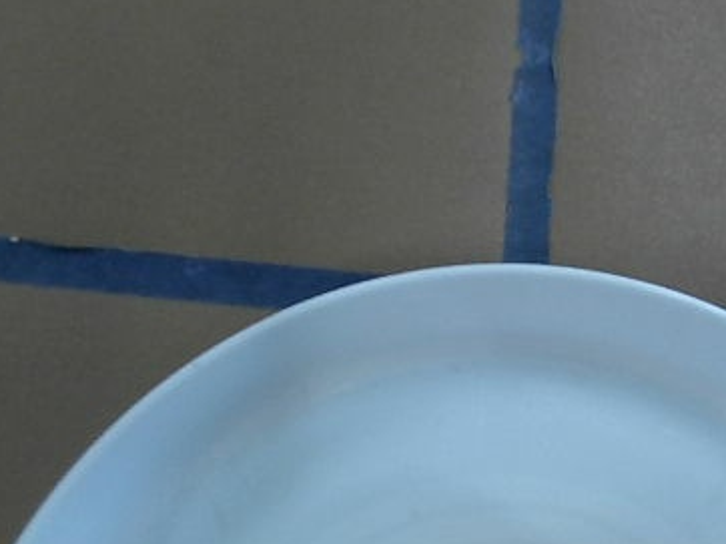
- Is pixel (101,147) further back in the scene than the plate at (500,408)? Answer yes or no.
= yes
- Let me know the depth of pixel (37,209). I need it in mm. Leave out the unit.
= 207
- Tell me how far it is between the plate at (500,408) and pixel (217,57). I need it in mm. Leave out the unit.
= 103
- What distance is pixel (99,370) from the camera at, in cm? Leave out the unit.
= 19.6
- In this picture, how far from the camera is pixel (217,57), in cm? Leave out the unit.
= 21.8
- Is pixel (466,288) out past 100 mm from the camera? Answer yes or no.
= yes
